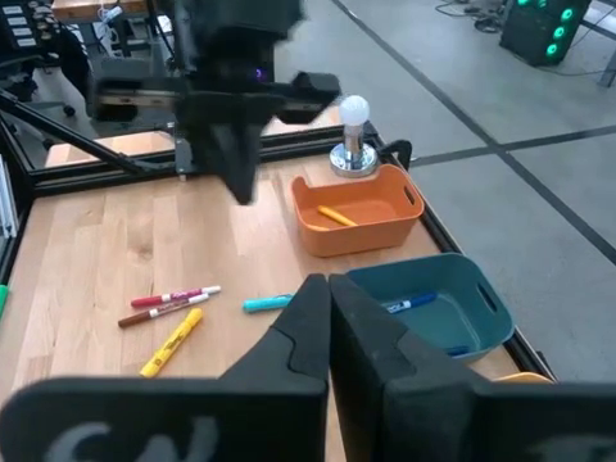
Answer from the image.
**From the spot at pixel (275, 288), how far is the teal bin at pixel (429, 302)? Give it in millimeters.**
232 millimeters

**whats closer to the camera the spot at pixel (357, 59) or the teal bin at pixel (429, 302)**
The teal bin at pixel (429, 302)

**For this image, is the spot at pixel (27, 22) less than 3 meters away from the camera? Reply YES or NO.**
YES

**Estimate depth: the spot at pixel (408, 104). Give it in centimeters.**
274.4 centimeters

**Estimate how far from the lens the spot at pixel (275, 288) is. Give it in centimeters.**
64.5 centimeters

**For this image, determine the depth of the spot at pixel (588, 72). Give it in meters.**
3.092 meters

